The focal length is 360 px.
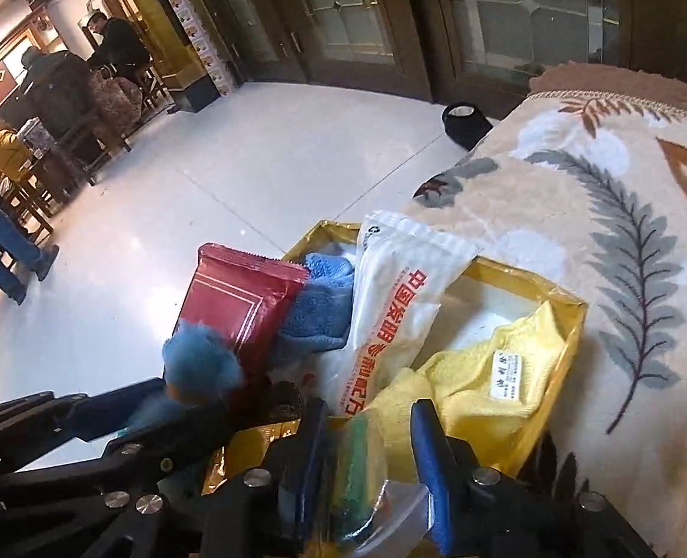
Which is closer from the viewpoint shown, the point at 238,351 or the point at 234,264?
the point at 238,351

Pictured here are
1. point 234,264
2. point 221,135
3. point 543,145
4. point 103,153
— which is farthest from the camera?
point 103,153

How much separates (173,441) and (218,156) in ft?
5.219

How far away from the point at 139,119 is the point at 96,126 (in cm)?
50.7

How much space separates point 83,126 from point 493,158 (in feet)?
9.751

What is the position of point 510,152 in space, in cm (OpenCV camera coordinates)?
(14.0, -11.2, 27.5)

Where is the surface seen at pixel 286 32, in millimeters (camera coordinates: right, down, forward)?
(-294, -1234, 1491)

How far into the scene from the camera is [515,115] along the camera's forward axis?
0.328 metres

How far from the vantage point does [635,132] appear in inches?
9.40

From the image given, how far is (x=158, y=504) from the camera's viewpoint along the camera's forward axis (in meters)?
0.061

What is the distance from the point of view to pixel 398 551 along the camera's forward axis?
85mm

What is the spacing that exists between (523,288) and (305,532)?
0.139 meters

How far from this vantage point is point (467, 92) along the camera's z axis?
1062 mm

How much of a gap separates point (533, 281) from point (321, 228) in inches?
5.86

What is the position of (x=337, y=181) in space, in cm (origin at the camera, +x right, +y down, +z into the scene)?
(-1.9, -28.8, 104.9)

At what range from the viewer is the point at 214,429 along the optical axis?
0.122 m

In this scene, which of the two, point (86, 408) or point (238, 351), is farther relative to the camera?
point (238, 351)

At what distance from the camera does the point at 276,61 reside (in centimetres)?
175.5

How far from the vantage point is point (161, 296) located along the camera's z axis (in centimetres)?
102.2

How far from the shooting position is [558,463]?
0.139 m

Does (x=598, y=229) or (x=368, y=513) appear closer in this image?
(x=368, y=513)

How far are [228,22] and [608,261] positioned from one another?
2.432m

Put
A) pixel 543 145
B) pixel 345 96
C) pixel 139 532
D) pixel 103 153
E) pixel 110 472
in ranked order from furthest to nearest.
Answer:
pixel 103 153 > pixel 345 96 > pixel 543 145 > pixel 110 472 > pixel 139 532
